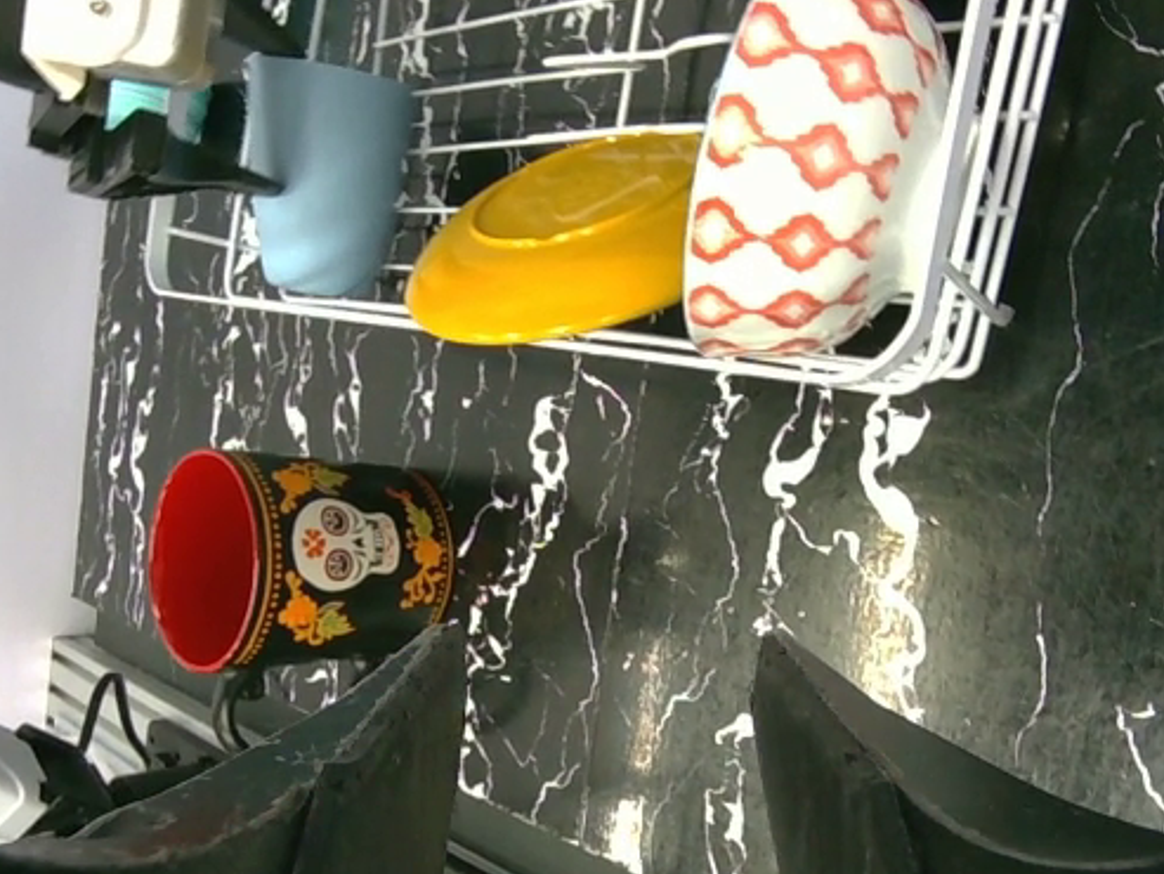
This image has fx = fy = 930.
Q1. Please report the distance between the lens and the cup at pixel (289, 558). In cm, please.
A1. 40.5 cm

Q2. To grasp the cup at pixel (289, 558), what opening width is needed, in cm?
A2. 10.2 cm

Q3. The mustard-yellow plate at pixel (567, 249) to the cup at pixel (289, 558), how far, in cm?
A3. 20.0 cm

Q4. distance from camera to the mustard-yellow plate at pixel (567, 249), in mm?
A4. 287 mm

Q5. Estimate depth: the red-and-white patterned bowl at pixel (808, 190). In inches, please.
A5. 8.8 in

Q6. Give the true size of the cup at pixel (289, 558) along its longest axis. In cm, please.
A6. 15.0 cm

